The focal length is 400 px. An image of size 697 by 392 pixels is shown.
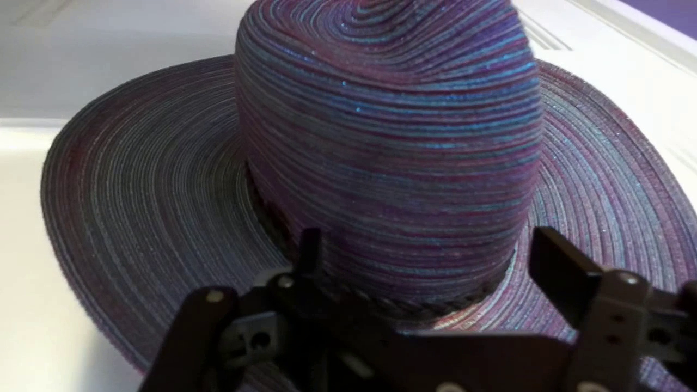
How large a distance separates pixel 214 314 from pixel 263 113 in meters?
0.093

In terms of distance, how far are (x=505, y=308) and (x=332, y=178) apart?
0.309ft

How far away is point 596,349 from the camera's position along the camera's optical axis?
79 mm

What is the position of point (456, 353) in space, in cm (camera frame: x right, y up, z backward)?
(2.4, -3.4, -8.8)

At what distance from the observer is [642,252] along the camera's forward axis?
0.189 meters

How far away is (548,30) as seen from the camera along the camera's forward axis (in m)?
0.577

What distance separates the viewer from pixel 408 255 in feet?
0.520

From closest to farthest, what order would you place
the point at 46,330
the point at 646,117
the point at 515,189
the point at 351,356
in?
the point at 351,356 < the point at 515,189 < the point at 46,330 < the point at 646,117

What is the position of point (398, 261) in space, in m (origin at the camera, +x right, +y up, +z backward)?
(0.020, -0.025, -0.160)

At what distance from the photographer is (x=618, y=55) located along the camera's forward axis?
1.710 feet

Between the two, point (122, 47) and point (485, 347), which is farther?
point (122, 47)

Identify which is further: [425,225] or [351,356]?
[425,225]

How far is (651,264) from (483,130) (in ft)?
0.384

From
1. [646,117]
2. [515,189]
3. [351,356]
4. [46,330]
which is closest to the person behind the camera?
[351,356]

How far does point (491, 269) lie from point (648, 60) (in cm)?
51.7

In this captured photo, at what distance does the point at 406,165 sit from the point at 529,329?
88 millimetres

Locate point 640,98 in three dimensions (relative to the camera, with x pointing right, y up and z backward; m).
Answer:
(0.314, 0.107, -0.430)

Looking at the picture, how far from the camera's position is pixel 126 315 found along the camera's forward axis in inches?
5.65

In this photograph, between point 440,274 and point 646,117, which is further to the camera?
point 646,117

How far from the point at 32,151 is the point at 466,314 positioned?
0.330m

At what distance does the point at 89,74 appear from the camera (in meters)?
0.376

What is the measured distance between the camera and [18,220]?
0.254 metres

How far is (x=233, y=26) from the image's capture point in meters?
0.516
